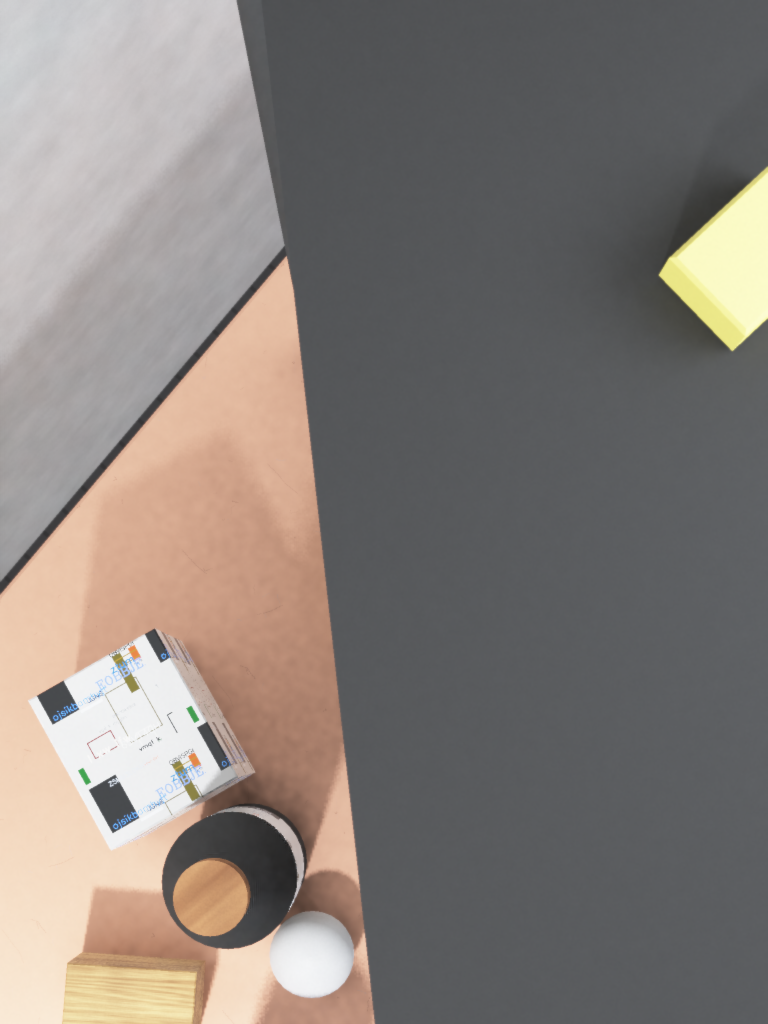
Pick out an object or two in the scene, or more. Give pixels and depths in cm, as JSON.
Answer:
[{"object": "ball", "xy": [311, 954], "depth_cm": 96.4}, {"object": "box", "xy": [141, 737], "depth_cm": 89.5}]

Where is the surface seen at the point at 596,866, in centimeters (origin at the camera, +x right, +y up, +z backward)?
(5.0, -8.3, -45.8)

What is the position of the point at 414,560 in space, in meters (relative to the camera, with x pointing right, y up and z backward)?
(0.007, -0.012, -0.466)

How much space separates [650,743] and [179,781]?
464 millimetres

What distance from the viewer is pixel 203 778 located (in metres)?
0.893

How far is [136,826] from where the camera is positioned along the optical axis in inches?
35.06

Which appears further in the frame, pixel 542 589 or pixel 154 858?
pixel 154 858

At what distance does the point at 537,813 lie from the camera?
0.460 metres

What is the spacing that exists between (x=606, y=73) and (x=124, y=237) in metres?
1.043

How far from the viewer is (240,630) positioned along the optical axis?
3.363 feet

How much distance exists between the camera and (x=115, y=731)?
0.895 m

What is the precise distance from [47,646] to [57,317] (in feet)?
1.684

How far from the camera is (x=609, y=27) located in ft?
1.580

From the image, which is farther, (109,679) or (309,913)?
(309,913)

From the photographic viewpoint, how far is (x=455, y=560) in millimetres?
466

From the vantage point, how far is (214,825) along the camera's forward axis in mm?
866

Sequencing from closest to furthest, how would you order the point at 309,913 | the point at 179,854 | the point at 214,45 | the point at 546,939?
the point at 546,939 < the point at 179,854 < the point at 309,913 < the point at 214,45

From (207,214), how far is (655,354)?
1.212 metres
